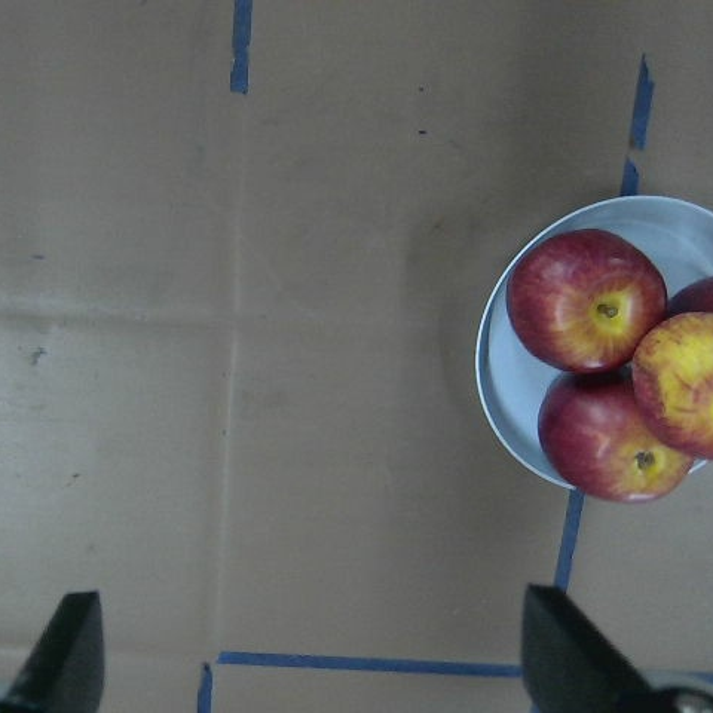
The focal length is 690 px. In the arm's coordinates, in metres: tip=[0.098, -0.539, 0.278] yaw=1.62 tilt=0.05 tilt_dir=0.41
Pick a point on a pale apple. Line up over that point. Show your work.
Pale apple: pixel (681, 360)
Spot straight below the gripper: (271, 384)
Error right in the image ≈ 0.196 m
Error up in the image ≈ 0.026 m
Image right, in the arm's axes = (cos(yaw), sin(yaw)) = (cos(1.62), sin(1.62)) = (-0.049, 0.999)
Image up, in the arm's axes = (-sin(yaw), cos(yaw)) = (-0.999, -0.049)
Move = error right · image right + error up · image up = 0.196 · (-0.049, 0.999) + 0.026 · (-0.999, -0.049) = (-0.036, 0.195) m
Goal = tip + move = (0.098, -0.539) + (-0.036, 0.195) = (0.062, -0.344) m
Distance to move = √((-0.036)² + 0.195²) = 0.198 m
Lined up before the move (within 0.02 m)? 0.198 ≥ 0.02, so no
